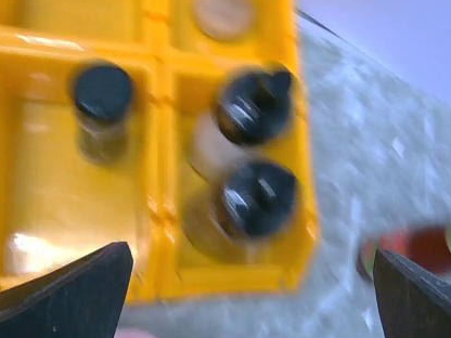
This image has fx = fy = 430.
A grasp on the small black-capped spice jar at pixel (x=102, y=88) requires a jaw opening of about 0.032 m.
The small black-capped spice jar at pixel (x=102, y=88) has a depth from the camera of 0.271 m.
